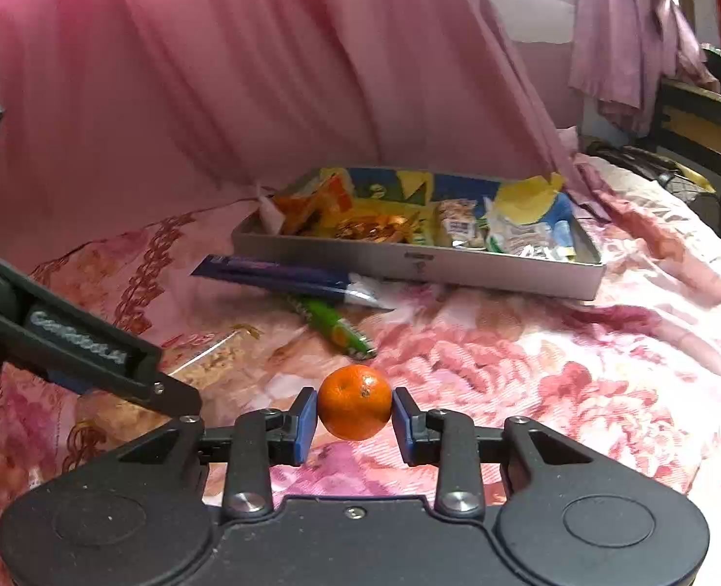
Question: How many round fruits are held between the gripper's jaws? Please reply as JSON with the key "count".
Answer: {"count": 1}

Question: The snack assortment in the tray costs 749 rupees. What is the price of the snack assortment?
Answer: The snack assortment costs 749 rupees.

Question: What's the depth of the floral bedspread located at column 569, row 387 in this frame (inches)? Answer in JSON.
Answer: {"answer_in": 8.8}

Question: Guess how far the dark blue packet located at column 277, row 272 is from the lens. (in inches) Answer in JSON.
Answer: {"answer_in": 11.6}

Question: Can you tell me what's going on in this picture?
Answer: A black gripper holds a small orange citrus fruit above a pink floral cloth, with a shallow tray of colourful packets and a few loose packages behind it.

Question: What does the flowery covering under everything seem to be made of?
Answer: Soft printed fabric

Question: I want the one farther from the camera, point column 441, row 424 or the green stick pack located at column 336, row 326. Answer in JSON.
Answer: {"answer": "green stick pack located at column 336, row 326"}

